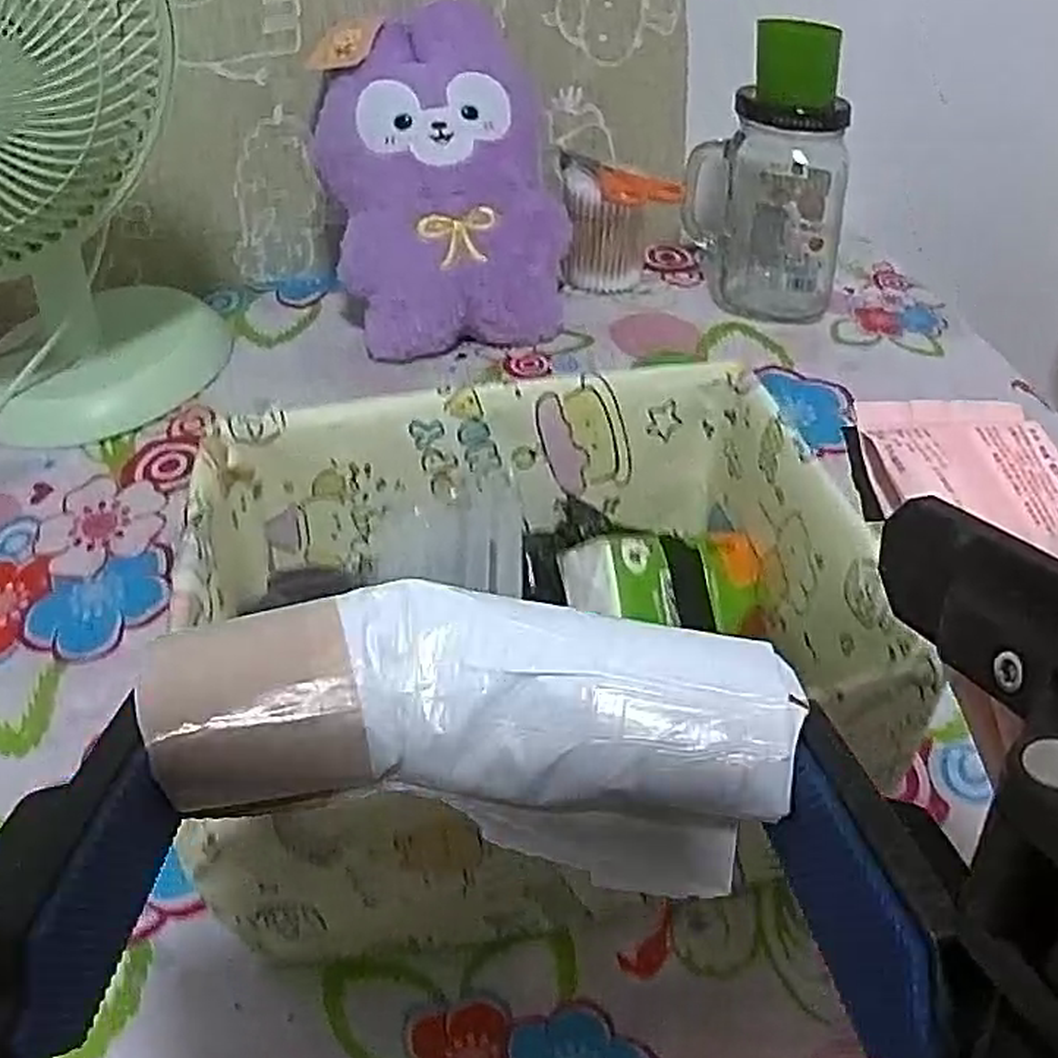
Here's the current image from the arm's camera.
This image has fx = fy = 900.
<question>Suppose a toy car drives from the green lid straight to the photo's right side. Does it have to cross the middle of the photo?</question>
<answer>No</answer>
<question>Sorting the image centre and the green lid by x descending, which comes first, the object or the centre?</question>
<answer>The object</answer>
